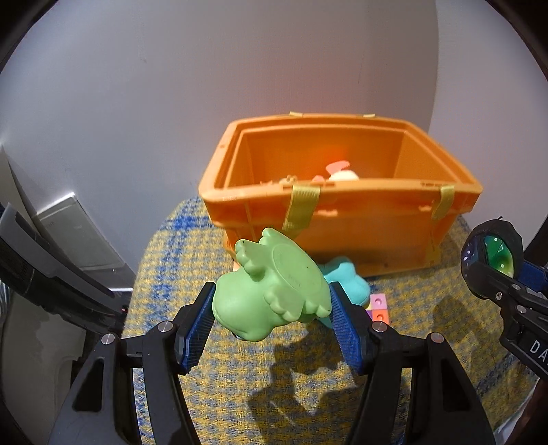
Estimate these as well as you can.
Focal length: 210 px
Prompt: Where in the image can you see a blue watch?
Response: The camera can't see the blue watch from here.

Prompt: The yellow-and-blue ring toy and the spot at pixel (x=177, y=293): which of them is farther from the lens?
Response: I don't see any yellow-and-blue ring toy in this image.

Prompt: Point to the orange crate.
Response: (x=376, y=240)

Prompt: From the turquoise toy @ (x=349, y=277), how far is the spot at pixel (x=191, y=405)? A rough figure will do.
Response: 0.21 metres.

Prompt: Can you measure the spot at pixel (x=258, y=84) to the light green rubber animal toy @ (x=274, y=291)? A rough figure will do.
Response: 0.35 metres.

